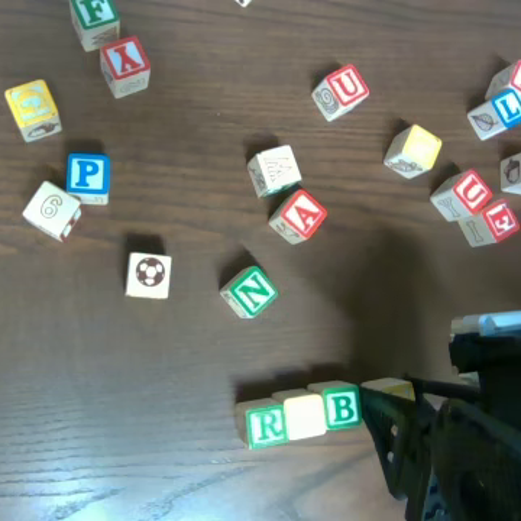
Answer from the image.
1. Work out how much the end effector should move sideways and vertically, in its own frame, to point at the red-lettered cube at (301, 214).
7.9 cm to the right, 5.7 cm down
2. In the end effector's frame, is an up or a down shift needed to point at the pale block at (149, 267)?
down
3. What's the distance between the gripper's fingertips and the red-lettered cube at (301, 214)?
29.2 cm
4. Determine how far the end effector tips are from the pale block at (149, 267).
24.9 cm
